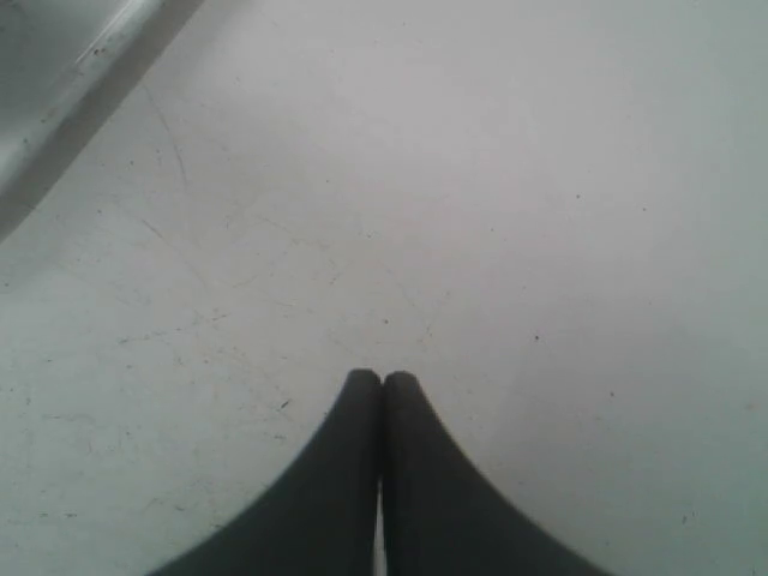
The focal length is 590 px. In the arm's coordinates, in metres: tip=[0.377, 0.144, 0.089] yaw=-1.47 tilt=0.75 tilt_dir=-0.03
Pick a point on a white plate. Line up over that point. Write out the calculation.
White plate: at (60, 47)
Where the gripper would land: (342, 452)
Error right in the image: about -0.118 m
Error up in the image: about 0.151 m
Image right, in the arm's axes = (cos(yaw), sin(yaw)) = (cos(-1.47), sin(-1.47)) = (0.101, -0.995)
Image up, in the arm's axes = (-sin(yaw), cos(yaw)) = (0.995, 0.101)
Move = error right * image right + error up * image up = -0.118 * (0.101, -0.995) + 0.151 * (0.995, 0.101) = (0.138, 0.133) m
Goal = tip + move = (0.377, 0.144) + (0.138, 0.133) = (0.515, 0.277) m
Length of the move = sqrt(0.138^2 + 0.133^2) = 0.192 m
Lined up before the move (within 0.02 m)? 0.192 >= 0.02, so no
